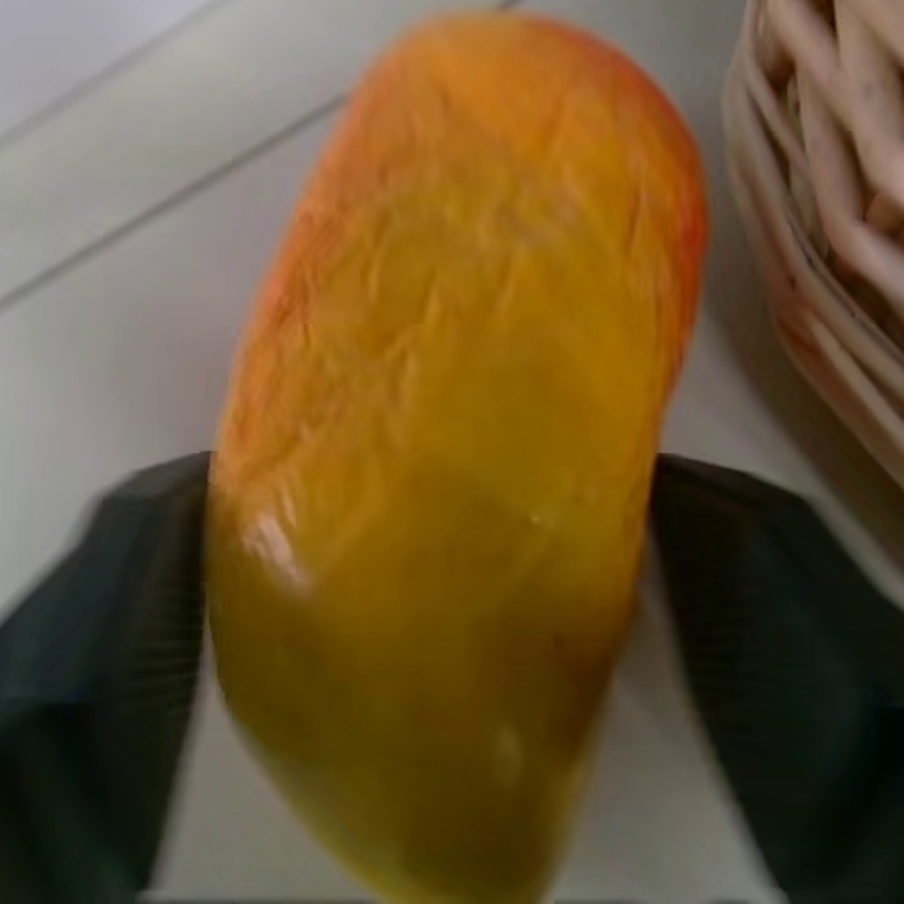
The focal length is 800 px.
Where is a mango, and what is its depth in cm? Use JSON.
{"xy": [449, 441], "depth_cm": 6.9}
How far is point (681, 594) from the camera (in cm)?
8.3
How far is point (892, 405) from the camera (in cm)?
9.2
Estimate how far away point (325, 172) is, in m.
0.084
